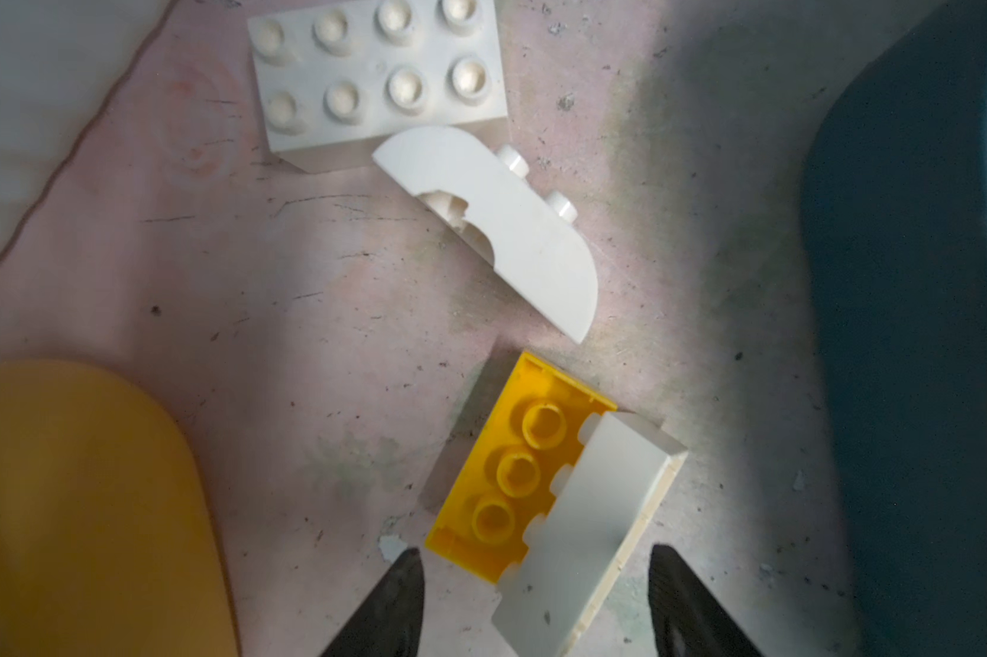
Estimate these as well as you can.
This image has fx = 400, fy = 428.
1. If the yellow brick near (528,439) were moved to the other side of the small white brick near (366,70), which way would it travel in the picture, left or right?
Left
2. If someone looked at this image through the back of the sheet, on which side of the small white brick near (366,70) would they see the yellow brick near (528,439), left or right?
Left
